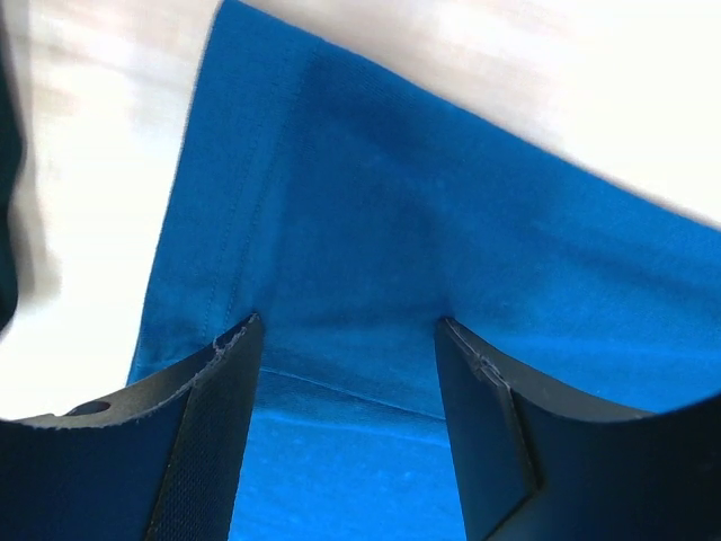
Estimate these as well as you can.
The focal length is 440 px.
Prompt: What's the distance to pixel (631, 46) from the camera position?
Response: Pixel (631, 46) sits 0.123 m from the camera.

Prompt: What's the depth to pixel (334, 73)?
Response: Relative to the camera, pixel (334, 73) sits at a depth of 0.122 m.

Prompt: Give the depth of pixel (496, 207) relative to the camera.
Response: Pixel (496, 207) appears at a camera distance of 0.141 m.

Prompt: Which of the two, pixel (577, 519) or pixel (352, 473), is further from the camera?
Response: Between pixel (577, 519) and pixel (352, 473), the one lying at greater depth is pixel (352, 473).

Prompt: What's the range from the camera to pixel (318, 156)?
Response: From where the picture was taken, pixel (318, 156) is about 0.133 m away.

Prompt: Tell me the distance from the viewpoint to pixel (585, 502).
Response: Relative to the camera, pixel (585, 502) sits at a depth of 0.060 m.

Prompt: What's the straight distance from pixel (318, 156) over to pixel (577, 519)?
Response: Straight-line distance, pixel (318, 156) to pixel (577, 519): 0.109 m.

